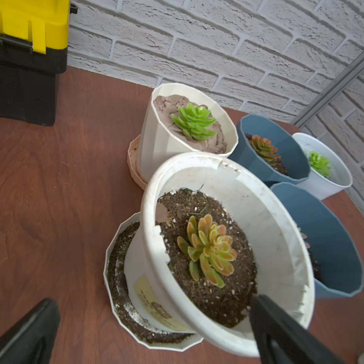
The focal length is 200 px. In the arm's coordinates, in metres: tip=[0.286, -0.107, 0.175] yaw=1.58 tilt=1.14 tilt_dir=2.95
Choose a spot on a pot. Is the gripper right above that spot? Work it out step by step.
Pot: pixel (188, 157)
Spot straight below the gripper: (96, 328)
Offset right in the image ≈ 0.046 m
Offset up in the image ≈ 0.129 m
Image right, in the arm's axes = (cos(yaw), sin(yaw)) = (cos(1.58), sin(1.58)) = (-0.009, 1.000)
Image up, in the arm's axes = (-sin(yaw), cos(yaw)) = (-1.000, -0.009)
Move = offset right · image right + offset up · image up = 0.046 · (-0.009, 1.000) + 0.129 · (-1.000, -0.009) = (-0.129, 0.045) m
Target = tip + move = (0.286, -0.107) + (-0.129, 0.045) = (0.157, -0.062) m
Distance to move = √((-0.129)² + 0.045²) = 0.137 m
Lined up (within 0.02 m)? 0.137 ≥ 0.02, so no
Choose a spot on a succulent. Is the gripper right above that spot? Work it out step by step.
Succulent: pixel (208, 249)
Spot straight below the gripper: (96, 328)
Offset right in the image ≈ 0.075 m
Offset up in the image ≈ 0.053 m
Image right, in the arm's axes = (cos(yaw), sin(yaw)) = (cos(1.58), sin(1.58)) = (-0.009, 1.000)
Image up, in the arm's axes = (-sin(yaw), cos(yaw)) = (-1.000, -0.009)
Move = offset right · image right + offset up · image up = 0.075 · (-0.009, 1.000) + 0.053 · (-1.000, -0.009) = (-0.054, 0.075) m
Target = tip + move = (0.286, -0.107) + (-0.054, 0.075) = (0.232, -0.032) m
Distance to move = √((-0.054)² + 0.075²) = 0.092 m
Lined up (within 0.02 m)? 0.092 ≥ 0.02, so no
